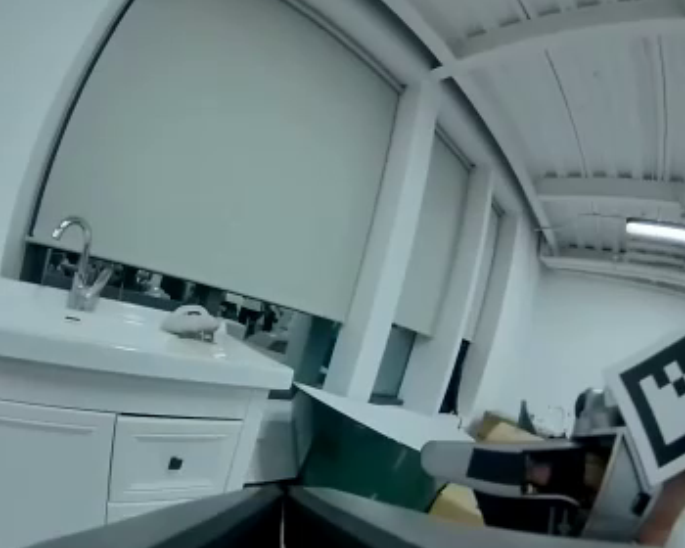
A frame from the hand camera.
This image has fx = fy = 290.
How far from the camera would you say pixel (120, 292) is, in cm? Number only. 90.2
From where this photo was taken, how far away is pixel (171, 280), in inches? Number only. 40.9
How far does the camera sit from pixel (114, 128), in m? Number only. 0.825
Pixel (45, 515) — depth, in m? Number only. 0.251
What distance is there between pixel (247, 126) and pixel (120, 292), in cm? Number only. 83.7
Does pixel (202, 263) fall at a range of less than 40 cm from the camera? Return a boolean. false
